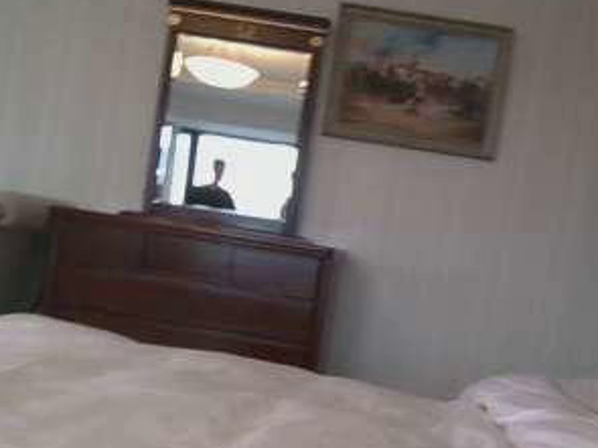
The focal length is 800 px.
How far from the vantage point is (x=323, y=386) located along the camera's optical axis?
153.4 cm

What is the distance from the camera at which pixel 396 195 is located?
3.65 metres

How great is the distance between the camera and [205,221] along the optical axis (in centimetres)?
373.2

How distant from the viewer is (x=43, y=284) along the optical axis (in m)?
3.34

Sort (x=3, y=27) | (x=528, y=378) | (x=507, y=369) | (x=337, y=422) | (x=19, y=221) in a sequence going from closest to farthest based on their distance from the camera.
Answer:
(x=337, y=422), (x=528, y=378), (x=19, y=221), (x=507, y=369), (x=3, y=27)

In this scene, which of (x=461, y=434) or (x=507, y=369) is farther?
(x=507, y=369)

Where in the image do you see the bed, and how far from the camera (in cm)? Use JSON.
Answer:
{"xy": [11, 442], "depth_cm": 88.8}

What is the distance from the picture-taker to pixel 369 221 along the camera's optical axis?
3.66 m

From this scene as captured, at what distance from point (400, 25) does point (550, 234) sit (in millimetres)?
1171

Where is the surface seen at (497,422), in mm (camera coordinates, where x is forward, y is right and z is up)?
(1325, 344, -345)

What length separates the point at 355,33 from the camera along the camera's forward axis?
3.69 m

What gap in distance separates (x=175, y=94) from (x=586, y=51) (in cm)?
188.0

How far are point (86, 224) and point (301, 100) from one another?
1.09 m

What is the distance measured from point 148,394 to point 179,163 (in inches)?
103.34

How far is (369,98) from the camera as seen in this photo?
3.68 metres

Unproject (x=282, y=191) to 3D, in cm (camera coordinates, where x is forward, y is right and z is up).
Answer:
(369.3, -6.5, 14.0)

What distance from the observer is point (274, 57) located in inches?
146.27

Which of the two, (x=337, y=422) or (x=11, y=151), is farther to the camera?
(x=11, y=151)
